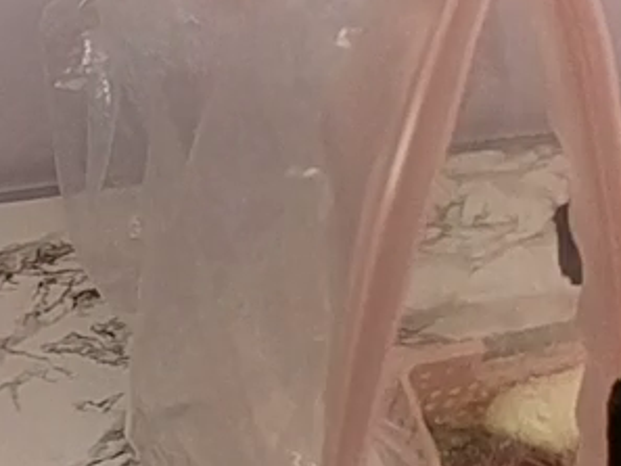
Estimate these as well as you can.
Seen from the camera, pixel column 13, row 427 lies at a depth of 17.9 inches.
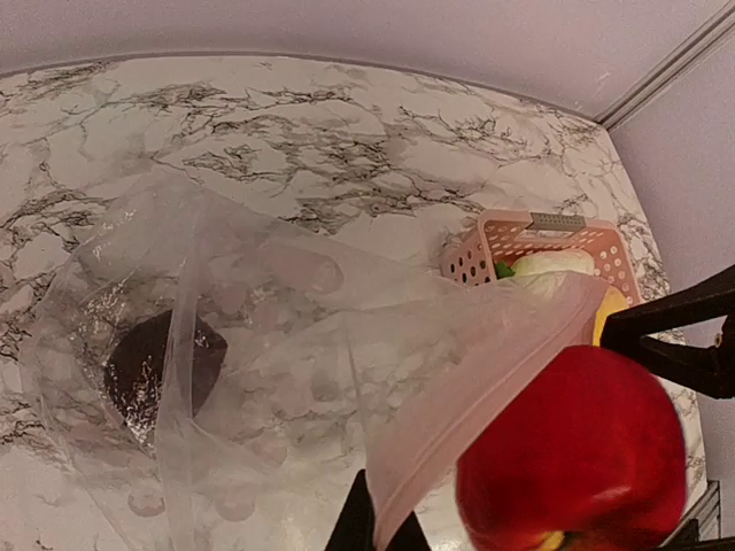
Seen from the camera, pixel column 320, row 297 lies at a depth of 12.7 inches.
